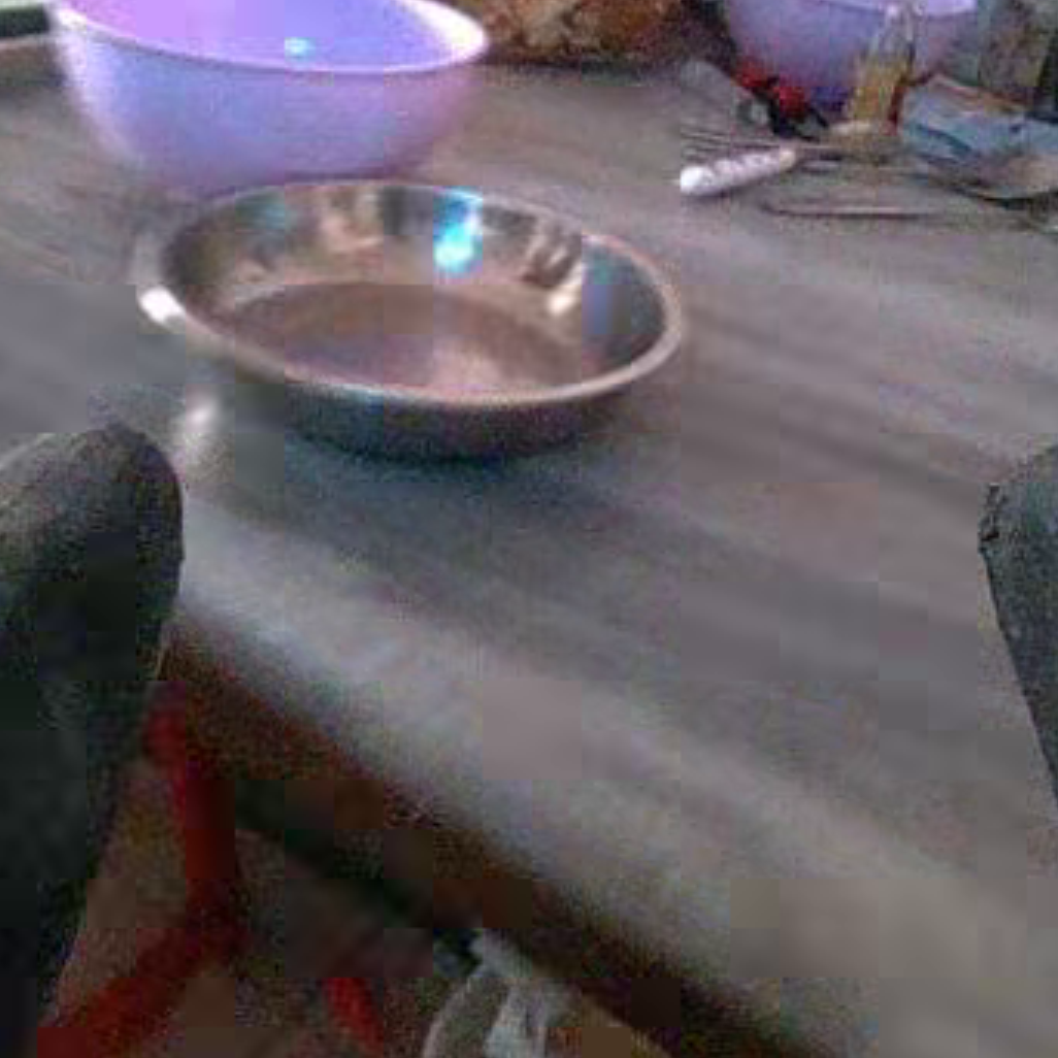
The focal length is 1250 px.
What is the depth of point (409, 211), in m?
0.357
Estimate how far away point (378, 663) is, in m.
0.231
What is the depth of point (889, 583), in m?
0.271
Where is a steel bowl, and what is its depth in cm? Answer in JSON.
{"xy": [406, 310], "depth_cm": 33.6}
